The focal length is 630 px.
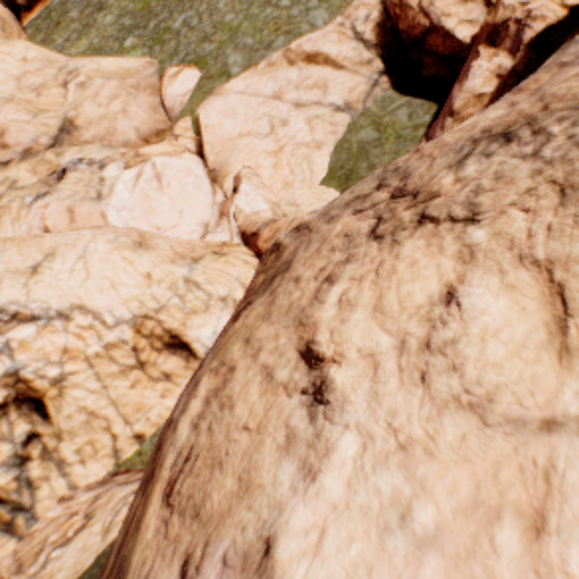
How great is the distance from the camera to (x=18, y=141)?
106 ft

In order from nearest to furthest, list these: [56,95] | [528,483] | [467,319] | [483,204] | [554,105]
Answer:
[528,483], [467,319], [483,204], [554,105], [56,95]

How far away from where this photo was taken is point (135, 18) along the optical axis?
4271 cm

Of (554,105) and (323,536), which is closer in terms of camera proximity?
(323,536)

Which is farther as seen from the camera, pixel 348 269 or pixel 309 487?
pixel 348 269

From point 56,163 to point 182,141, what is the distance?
5948 mm

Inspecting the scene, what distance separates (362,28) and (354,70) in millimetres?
2081

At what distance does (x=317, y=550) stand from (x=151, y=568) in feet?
1.90

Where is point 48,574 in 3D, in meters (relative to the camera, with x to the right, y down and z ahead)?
(-2.08, 2.46, 6.14)

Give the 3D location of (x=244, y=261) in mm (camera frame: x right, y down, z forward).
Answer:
(-1554, -1112, 23210)

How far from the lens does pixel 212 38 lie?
34095 mm

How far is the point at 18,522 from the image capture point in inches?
808

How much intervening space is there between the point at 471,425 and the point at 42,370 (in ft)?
65.0

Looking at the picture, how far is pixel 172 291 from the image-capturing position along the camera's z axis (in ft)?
71.3

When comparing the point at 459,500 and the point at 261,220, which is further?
the point at 261,220

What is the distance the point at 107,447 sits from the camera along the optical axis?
821 inches

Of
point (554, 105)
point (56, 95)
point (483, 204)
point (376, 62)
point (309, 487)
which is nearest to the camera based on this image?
point (309, 487)

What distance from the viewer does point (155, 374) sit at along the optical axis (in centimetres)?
2131

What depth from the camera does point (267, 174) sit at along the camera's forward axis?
83.4 ft

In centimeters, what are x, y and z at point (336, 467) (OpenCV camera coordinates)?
(13, 44, 165)

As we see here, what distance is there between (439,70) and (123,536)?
25164mm

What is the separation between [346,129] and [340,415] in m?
25.6

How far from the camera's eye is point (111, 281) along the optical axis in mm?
21101
